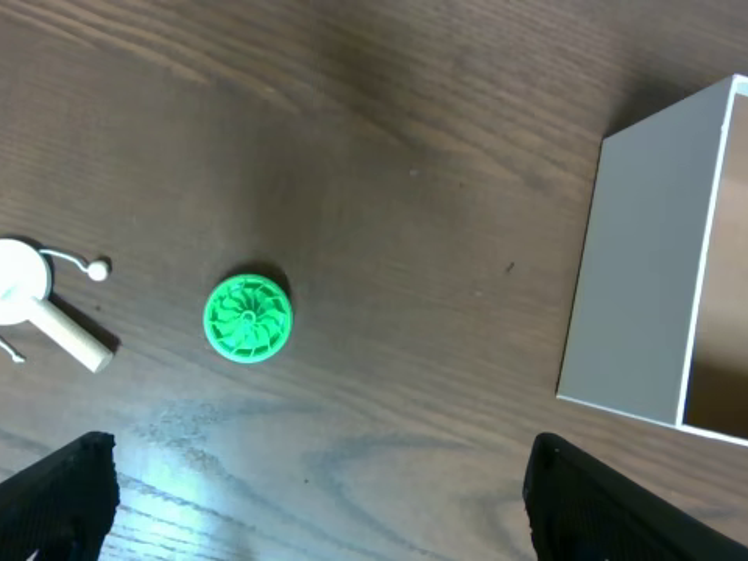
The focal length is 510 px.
Can you tell me whether the green round toy at (250,310) or the wooden handle at (49,318) is farther from the gripper's fingertips? The wooden handle.
one word, left or right: which side of the box at (686,356) is the green round toy at (250,310) on in the picture? Left.
